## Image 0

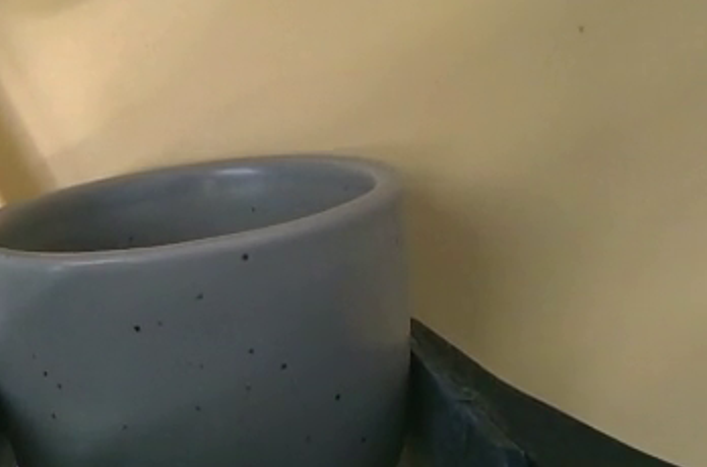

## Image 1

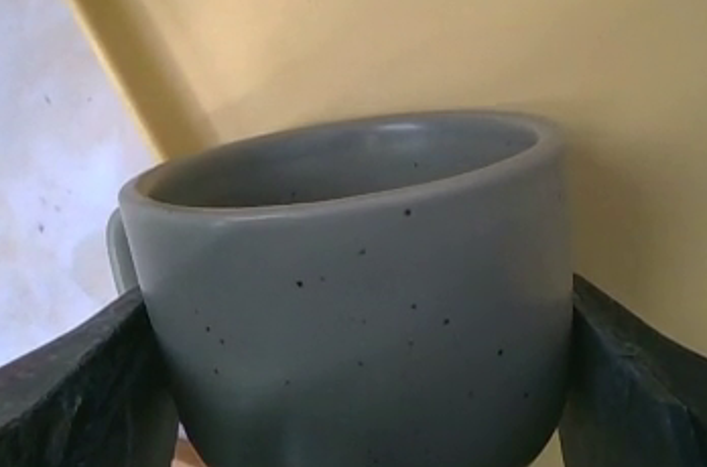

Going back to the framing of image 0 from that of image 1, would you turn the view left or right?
Right.
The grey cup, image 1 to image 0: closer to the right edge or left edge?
Left edge.
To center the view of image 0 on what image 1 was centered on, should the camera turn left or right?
Left.
